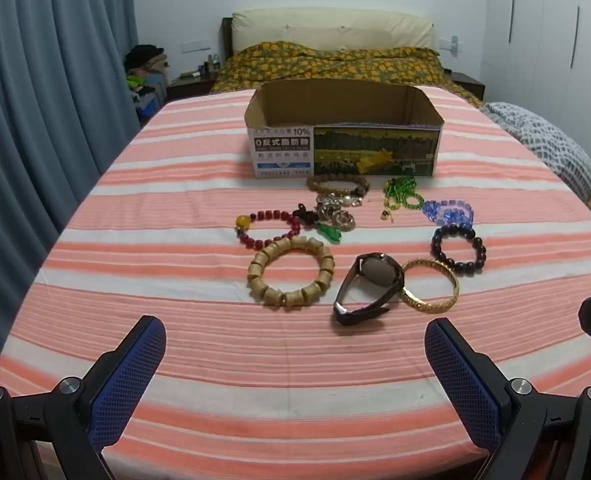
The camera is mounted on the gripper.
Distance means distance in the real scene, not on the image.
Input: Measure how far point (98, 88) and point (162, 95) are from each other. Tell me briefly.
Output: 75.6 centimeters
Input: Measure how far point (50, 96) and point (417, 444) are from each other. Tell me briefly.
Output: 184.0 centimeters
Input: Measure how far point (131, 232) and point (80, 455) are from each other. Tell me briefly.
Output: 37.5 centimeters
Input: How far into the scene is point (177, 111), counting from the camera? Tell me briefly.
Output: Estimated at 72.0 centimeters.
